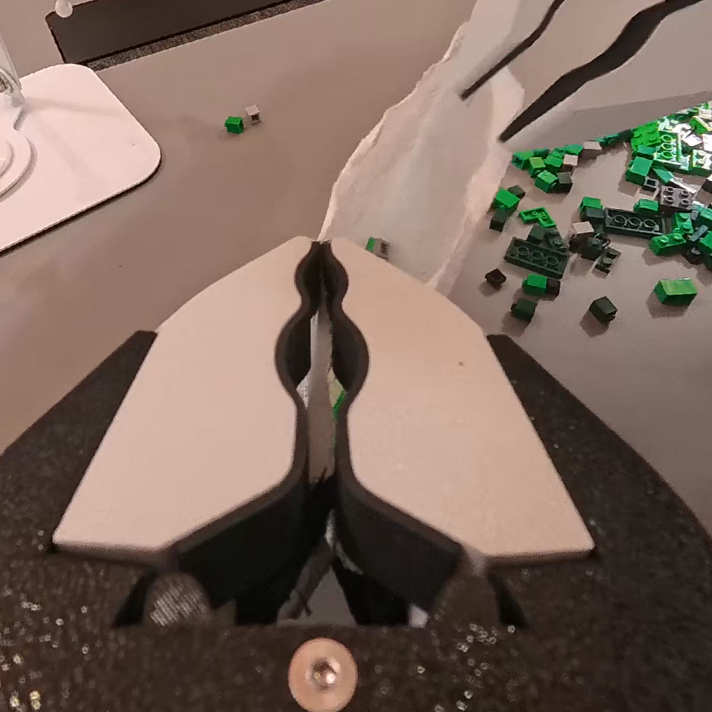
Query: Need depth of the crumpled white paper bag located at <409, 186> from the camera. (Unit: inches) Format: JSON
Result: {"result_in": 5.8}
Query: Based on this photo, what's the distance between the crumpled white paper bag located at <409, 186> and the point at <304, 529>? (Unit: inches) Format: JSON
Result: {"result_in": 6.3}
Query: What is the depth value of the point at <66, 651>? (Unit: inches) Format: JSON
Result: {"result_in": 2.2}
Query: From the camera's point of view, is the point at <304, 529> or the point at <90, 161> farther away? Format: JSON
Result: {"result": "point at <90, 161>"}
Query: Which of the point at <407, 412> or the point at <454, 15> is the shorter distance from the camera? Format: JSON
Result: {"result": "point at <407, 412>"}
